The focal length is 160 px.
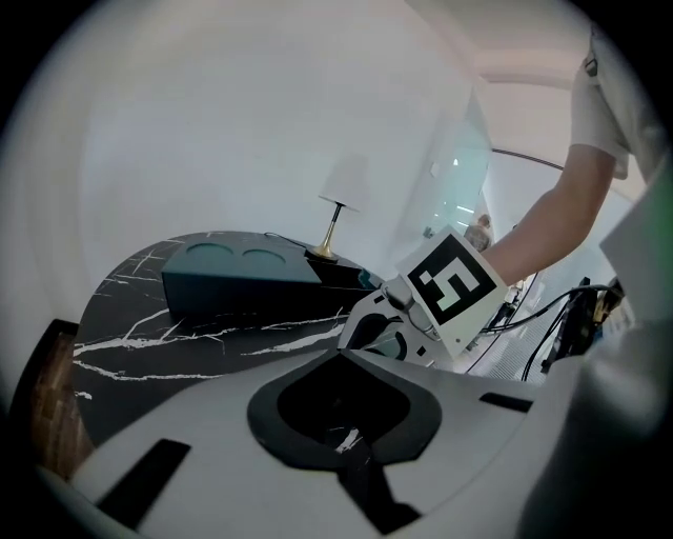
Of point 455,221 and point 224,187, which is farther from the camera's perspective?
point 455,221

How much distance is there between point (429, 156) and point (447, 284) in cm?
119.7

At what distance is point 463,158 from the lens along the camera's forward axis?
97.2 centimetres

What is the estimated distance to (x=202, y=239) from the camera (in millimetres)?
249

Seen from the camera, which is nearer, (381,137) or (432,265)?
(432,265)

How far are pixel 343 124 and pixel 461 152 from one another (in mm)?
1115

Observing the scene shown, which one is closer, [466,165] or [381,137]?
[381,137]

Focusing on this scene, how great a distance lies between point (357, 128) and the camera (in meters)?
0.59

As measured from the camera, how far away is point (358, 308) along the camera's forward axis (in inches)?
7.84

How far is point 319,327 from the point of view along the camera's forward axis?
0.893ft

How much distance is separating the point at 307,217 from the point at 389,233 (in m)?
0.57

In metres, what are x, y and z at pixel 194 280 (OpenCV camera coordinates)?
(-0.189, 0.014, 0.168)

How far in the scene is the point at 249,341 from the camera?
193 millimetres

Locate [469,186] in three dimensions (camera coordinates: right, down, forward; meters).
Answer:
(1.276, -0.800, 1.164)

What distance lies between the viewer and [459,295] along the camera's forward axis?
101mm

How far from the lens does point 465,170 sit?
1.04m

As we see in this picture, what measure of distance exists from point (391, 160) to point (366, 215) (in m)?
0.35

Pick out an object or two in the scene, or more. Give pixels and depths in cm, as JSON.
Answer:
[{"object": "box", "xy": [236, 278], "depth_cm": 19.8}]
